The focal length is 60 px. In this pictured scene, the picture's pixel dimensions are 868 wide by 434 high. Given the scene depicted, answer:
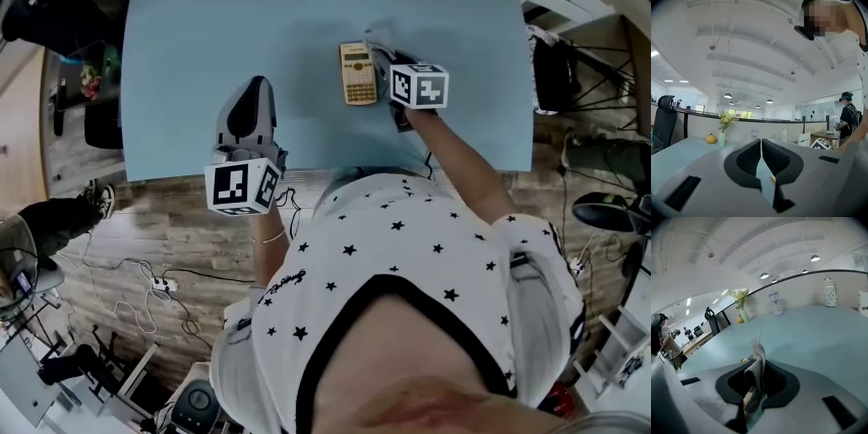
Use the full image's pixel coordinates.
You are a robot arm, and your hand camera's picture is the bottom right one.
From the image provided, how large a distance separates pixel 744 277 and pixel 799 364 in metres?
5.095

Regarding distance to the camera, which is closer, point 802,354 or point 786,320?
point 802,354

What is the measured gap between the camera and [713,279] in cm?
205.6

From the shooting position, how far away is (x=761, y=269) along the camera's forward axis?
400.4 cm

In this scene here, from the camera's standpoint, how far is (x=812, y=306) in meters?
0.384

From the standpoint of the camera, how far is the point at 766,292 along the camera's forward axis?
532 millimetres

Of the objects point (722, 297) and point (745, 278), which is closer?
point (745, 278)

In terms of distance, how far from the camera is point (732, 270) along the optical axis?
2.869 metres

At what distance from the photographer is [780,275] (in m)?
4.459

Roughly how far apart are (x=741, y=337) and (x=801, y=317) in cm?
34.0

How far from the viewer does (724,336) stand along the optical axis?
48.3 cm

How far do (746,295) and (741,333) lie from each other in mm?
335

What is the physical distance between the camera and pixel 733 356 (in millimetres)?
224

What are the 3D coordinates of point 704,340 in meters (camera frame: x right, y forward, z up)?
(-1.076, 1.004, -0.285)

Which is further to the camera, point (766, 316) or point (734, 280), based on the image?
point (734, 280)

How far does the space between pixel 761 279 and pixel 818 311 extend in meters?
6.443

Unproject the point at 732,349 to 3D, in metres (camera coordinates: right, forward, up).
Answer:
(-0.120, 0.267, -0.109)
